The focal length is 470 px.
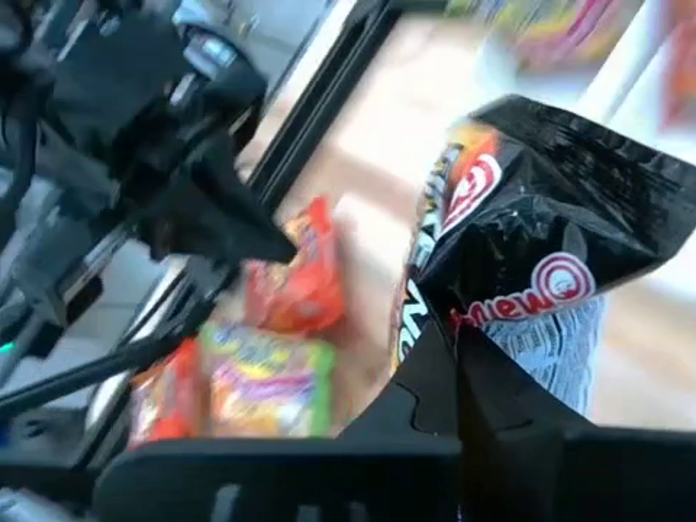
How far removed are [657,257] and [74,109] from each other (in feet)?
0.856

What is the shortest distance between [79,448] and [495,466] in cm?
73.4

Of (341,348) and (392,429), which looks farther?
(341,348)

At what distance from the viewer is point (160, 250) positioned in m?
0.280

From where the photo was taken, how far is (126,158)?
0.261 m

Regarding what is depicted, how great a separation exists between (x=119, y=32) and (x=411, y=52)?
38.0cm

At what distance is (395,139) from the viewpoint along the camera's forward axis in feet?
1.653

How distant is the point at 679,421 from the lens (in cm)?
23.6

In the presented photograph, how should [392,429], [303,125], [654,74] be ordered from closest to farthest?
[392,429], [654,74], [303,125]

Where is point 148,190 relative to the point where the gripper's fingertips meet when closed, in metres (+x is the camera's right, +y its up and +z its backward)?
(-0.129, 0.058, -0.160)

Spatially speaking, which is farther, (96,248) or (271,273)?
(271,273)

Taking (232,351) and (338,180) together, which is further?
(338,180)

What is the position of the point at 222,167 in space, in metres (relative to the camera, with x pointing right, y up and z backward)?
(-0.074, 0.056, -0.289)

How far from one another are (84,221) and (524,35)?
11.85 inches

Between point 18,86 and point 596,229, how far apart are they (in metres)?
0.273

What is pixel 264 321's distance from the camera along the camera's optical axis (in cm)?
46.3

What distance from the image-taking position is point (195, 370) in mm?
536

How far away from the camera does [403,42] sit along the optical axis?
558 millimetres

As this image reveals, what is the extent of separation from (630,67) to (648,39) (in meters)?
0.019

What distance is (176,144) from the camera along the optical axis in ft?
0.904

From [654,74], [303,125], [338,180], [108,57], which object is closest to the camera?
[108,57]

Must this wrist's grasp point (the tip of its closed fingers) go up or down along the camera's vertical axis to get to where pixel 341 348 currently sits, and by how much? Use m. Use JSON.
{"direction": "down", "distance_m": 0.062}

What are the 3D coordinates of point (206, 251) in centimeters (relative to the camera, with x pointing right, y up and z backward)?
(-8.4, 0.6, -29.2)

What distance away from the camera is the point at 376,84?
56.4 centimetres

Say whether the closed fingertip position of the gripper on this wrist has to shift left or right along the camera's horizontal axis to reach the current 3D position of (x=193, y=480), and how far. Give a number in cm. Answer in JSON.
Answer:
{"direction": "left", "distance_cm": 3.4}

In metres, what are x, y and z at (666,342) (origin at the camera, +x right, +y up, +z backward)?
(0.187, -0.048, -0.255)

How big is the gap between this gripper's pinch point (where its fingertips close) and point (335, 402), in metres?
0.329
